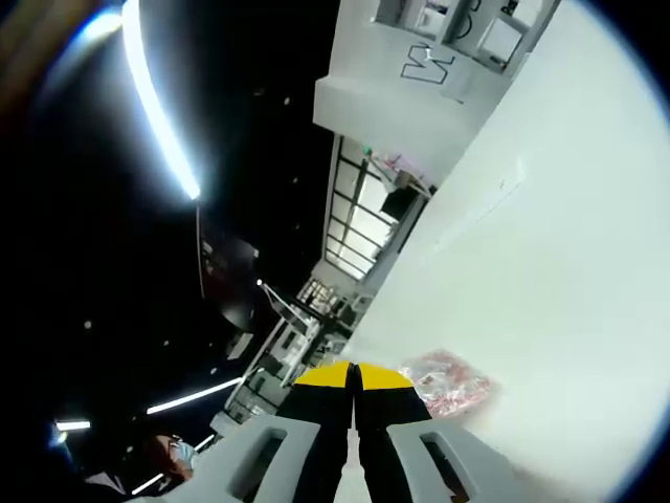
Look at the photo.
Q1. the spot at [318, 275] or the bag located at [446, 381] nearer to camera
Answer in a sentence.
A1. Checking the spot at [318, 275] against the bag located at [446, 381], the one with less depth is the bag located at [446, 381].

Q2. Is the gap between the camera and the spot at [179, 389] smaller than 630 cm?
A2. Yes

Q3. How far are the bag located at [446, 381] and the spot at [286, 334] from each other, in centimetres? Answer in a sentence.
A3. distance from the bag located at [446, 381] to the spot at [286, 334] is roughly 618.4 cm

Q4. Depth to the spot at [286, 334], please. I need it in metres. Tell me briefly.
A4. The spot at [286, 334] is at a depth of 5.730 m.

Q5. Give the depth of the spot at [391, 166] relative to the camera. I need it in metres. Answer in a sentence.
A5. The distance from the camera to the spot at [391, 166] is 2.492 m.

